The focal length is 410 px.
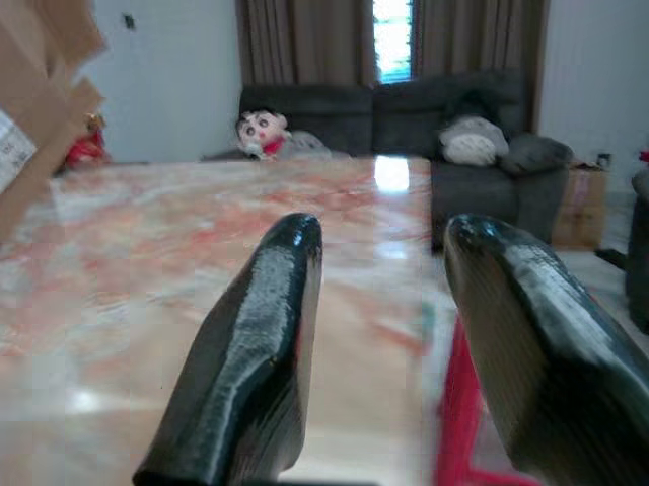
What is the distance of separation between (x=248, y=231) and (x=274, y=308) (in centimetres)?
46.6

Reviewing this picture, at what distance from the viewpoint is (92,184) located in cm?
86.8

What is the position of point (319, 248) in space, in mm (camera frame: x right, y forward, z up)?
(-1, 99, -3)

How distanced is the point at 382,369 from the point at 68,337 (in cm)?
24.2

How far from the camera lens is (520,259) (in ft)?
0.23

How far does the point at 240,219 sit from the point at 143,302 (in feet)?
0.76

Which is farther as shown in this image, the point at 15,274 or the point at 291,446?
the point at 15,274

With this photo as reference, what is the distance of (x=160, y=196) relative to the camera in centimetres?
71.9

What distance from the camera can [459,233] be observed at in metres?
0.09

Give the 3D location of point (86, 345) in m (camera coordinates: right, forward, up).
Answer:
(-0.177, 0.301, -0.081)

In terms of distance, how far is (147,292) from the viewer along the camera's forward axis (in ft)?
1.24

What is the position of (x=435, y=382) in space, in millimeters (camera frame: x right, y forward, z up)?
(66, 243, -87)

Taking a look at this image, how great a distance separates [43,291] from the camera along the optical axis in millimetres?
398

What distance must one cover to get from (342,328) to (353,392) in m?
0.06

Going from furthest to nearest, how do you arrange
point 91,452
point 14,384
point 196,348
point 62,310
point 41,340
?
1. point 62,310
2. point 41,340
3. point 14,384
4. point 91,452
5. point 196,348

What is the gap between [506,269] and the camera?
0.07 meters

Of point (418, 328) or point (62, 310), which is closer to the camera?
point (418, 328)

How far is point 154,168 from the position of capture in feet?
3.27

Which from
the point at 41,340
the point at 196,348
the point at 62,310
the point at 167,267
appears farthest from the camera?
the point at 167,267

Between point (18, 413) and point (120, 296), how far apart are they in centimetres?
14.5

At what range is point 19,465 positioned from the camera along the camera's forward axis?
0.20 m

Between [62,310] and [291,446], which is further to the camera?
[62,310]

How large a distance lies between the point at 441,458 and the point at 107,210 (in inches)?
25.22
